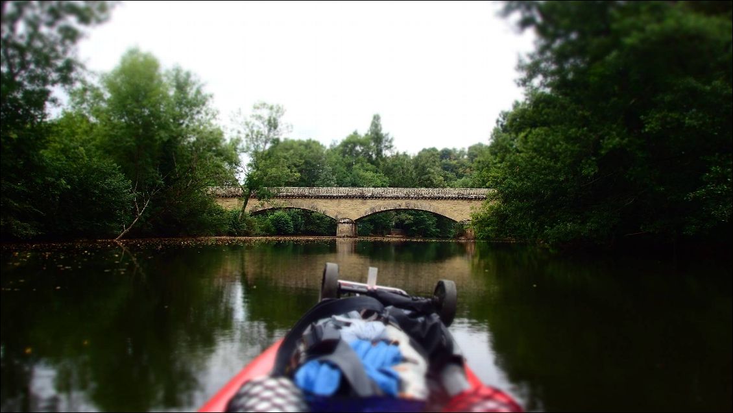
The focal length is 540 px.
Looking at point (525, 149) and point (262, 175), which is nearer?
point (525, 149)

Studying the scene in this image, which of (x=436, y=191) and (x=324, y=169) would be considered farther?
(x=324, y=169)

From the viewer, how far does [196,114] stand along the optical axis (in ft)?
54.9

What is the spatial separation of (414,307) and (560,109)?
371 cm

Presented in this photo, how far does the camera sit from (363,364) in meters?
2.15

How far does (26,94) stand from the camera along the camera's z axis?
571 centimetres

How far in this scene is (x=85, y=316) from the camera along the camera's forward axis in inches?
205

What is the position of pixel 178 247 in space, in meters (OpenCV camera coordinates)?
(-5.18, 1.14, 14.97)

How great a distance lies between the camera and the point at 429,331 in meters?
2.79

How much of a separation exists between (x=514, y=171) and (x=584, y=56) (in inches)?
418

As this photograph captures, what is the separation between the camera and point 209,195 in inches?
830

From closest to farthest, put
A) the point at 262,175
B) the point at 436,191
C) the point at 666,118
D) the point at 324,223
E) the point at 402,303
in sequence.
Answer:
the point at 402,303 < the point at 666,118 < the point at 262,175 < the point at 436,191 < the point at 324,223

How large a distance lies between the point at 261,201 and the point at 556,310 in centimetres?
2273

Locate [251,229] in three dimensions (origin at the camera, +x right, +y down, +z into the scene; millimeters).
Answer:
(-5484, 1097, 25828)

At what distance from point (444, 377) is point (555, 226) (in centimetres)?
858

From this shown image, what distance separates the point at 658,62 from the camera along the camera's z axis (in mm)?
3836

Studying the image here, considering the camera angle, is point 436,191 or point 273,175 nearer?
point 273,175

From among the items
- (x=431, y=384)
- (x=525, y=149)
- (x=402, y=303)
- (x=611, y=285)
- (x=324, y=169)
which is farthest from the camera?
(x=324, y=169)

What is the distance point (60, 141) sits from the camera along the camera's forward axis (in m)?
14.5

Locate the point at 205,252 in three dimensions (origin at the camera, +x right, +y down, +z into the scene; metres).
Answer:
(-4.04, 1.16, 13.59)

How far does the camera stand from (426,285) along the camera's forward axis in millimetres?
8234

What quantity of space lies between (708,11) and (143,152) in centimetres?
1631

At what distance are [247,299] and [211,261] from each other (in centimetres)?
519
